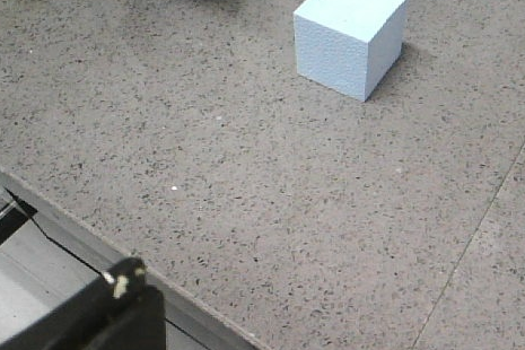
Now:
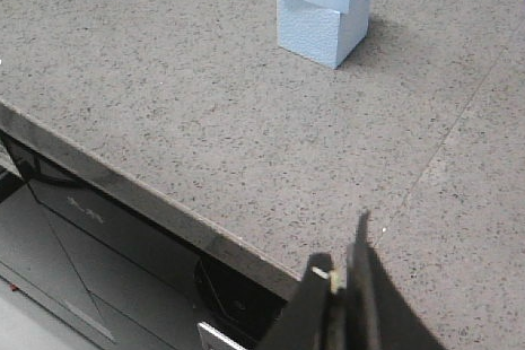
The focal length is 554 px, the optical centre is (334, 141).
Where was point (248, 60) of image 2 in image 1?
[263, 94]
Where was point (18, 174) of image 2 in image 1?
[21, 210]
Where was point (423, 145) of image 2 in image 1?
[472, 200]
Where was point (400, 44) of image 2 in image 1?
[440, 66]
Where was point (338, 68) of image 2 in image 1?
[367, 100]
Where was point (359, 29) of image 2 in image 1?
[392, 53]
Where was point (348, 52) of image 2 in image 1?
[378, 79]
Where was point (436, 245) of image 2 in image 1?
[491, 341]
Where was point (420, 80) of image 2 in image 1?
[465, 113]
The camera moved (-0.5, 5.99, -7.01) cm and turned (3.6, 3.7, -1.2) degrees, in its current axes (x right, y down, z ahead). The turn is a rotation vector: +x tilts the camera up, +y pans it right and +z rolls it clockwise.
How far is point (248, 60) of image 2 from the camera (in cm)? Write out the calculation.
In image 1: (263, 94)
Lens distortion: small
Corrected for the turn = (263, 94) rotated by (-3.6, -3.7, 1.2) degrees = (227, 127)
Disparity in y = 127 - 60 = 67 px
Pixels from centre = 127 - 141 = -14 px
Depth = (focal length * move down - pixels from centre * move ahead) / disparity = (554 * 5.99 - (-14) * (-7.01)) / 67 = (3318.46 - 98.14) / 67 = 3220.32 / 67 = 48.1 cm
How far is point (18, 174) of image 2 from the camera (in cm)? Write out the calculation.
In image 1: (21, 210)
Lens distortion: small
Corrected for the turn = (21, 210) rotated by (-3.6, -3.7, 1.2) degrees = (-33, 242)
Disparity in y = 242 - 174 = 68 px
Pixels from centre = 242 - 141 = 101 px
Depth = (focal length * move down - pixels from centre * move ahead) / disparity = (554 * 5.99 - 101 * (-7.01)) / 68 = (3318.46 - (-708.01)) / 68 = 4026.47 / 68 = 59.2 cm
